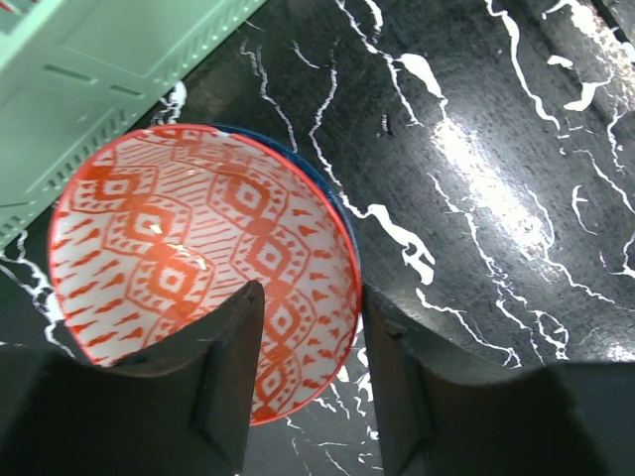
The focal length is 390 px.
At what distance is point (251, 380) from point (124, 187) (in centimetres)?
9.1

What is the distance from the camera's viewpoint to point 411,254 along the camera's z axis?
0.667 feet

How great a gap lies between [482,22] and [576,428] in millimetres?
194

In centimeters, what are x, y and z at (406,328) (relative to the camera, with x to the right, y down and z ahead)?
(2.2, 2.2, 9.7)

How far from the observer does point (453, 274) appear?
0.670ft

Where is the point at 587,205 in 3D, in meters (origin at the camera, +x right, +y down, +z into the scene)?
(0.135, -0.018, 0.192)

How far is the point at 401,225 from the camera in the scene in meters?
0.20

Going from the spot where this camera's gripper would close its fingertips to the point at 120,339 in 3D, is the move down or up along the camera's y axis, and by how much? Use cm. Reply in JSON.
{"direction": "down", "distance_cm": 2.2}

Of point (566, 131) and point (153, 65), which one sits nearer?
point (153, 65)

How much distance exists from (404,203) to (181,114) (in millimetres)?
122

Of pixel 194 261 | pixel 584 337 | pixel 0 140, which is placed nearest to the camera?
pixel 0 140

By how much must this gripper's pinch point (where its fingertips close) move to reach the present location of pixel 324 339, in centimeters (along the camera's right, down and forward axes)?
(0.4, 2.0, 0.4)

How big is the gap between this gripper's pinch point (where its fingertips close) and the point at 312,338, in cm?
2.4

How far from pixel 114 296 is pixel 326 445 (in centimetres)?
15.2

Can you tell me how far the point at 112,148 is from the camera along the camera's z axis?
0.13 meters

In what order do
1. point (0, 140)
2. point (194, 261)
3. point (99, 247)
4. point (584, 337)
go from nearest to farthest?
point (0, 140), point (99, 247), point (194, 261), point (584, 337)

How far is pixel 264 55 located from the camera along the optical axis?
0.19 meters

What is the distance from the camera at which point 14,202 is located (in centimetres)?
18.1

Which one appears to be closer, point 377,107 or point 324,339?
point 324,339

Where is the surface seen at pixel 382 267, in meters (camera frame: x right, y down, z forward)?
(0.034, 0.014, 0.206)

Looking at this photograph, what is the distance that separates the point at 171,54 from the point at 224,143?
6.9 centimetres

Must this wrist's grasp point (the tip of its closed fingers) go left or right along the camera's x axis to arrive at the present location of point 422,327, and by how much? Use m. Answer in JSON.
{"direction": "right", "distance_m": 0.028}

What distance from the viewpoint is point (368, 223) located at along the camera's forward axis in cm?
20.1

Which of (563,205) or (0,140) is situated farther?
(563,205)

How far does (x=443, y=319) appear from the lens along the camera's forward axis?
21.0 cm

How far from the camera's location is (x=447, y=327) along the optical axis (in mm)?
211
